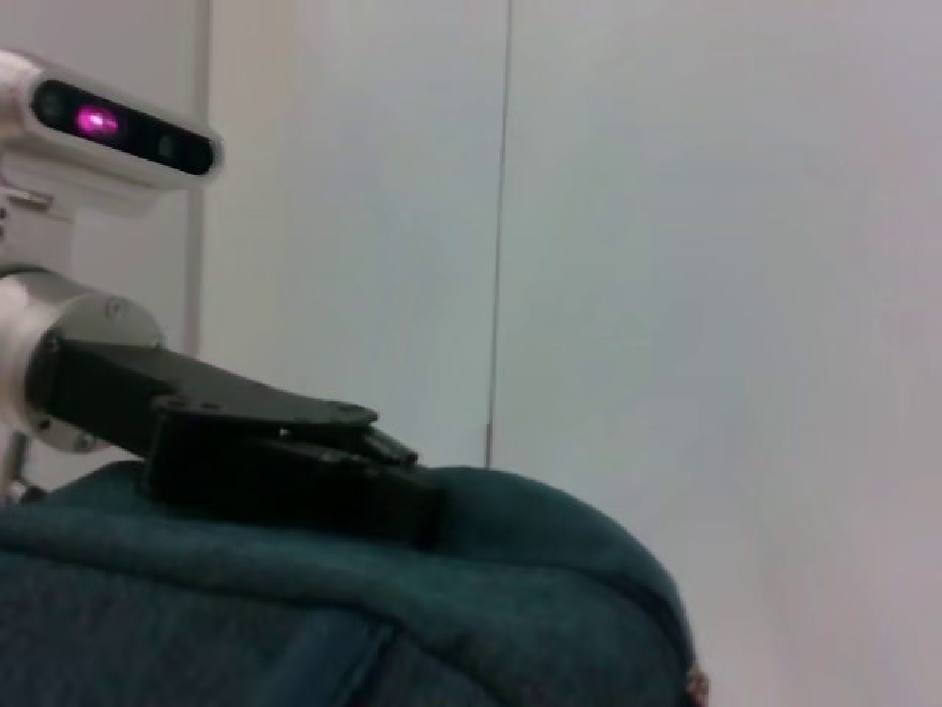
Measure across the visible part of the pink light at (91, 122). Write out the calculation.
Real size ≈ 1.5 cm
Opposite edges: (75, 122), (118, 122)
Size in the image = 118 - 75 = 43 px
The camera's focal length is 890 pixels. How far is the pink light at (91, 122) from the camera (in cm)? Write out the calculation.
Depth = focal length · real size / size in the image = 890 · 1.5 / 43 = 31.0 cm
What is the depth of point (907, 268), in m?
0.429
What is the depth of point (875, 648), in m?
0.444
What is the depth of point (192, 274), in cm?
126.3
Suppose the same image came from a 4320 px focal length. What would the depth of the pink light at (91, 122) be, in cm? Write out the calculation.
Depth = focal length · real size / size in the image = 4320 · 1.5 / 43 = 150.7 cm
